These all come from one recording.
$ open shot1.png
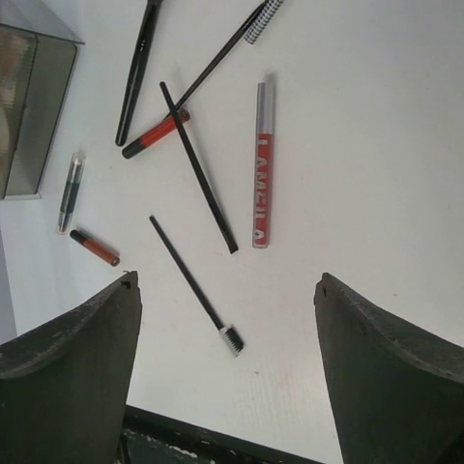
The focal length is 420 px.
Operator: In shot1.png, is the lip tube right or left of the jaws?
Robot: left
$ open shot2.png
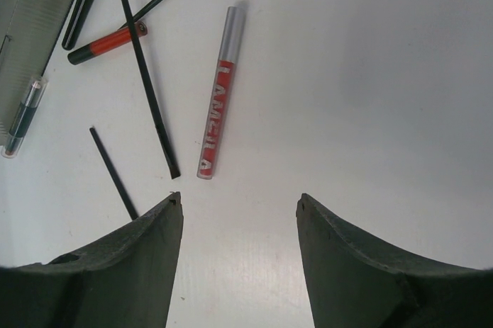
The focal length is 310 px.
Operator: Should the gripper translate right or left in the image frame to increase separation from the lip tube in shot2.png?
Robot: right
